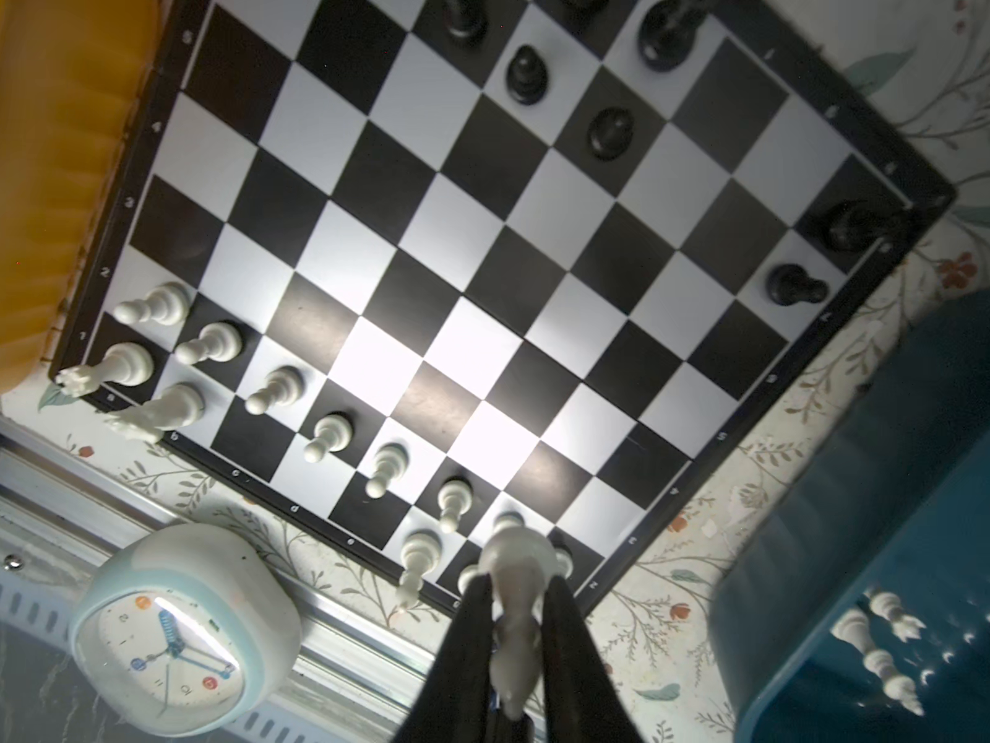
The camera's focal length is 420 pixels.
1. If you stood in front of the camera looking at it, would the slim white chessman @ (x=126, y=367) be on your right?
Yes
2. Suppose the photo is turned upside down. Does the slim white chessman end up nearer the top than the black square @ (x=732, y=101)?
Yes
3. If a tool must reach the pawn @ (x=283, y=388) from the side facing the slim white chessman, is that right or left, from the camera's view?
Left
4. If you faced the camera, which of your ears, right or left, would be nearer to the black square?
Left
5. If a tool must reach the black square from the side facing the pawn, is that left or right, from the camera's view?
Left
